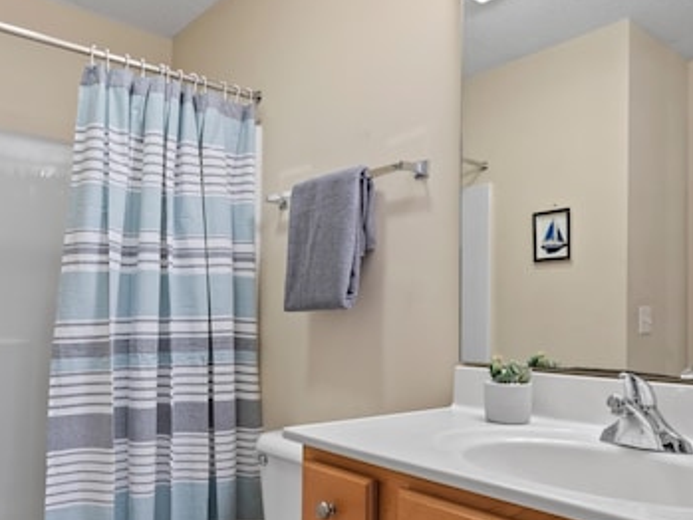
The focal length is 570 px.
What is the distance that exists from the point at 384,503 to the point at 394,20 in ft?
4.25

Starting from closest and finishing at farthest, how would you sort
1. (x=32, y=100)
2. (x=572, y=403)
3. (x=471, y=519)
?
1. (x=471, y=519)
2. (x=572, y=403)
3. (x=32, y=100)

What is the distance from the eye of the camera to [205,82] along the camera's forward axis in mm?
1947

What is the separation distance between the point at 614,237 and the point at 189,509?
1.40 meters

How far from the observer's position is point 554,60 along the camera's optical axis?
1.37 metres

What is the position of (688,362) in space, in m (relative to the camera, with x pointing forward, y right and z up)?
(1.11, 0.63, -0.20)

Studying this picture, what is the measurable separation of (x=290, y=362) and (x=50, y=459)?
2.54 feet

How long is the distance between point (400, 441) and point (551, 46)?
37.6 inches

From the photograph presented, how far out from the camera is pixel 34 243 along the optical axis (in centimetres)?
206

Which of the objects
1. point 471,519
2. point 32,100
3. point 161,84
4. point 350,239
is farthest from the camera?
point 32,100

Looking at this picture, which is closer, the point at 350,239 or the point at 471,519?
the point at 471,519

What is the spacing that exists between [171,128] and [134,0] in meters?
0.85

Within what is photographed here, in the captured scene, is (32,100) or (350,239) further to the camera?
(32,100)

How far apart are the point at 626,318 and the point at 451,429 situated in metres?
0.42

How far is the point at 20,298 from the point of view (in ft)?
6.56

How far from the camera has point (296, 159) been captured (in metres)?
1.93

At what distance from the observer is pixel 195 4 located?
238 centimetres

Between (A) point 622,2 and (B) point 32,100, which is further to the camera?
(B) point 32,100

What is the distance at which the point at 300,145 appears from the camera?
1.92 meters

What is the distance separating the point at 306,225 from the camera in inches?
65.0

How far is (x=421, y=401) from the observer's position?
57.9 inches

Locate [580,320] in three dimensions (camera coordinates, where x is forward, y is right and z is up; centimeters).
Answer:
(126, 49, -14)

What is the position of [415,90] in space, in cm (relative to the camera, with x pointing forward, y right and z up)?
(159, 18, 44)
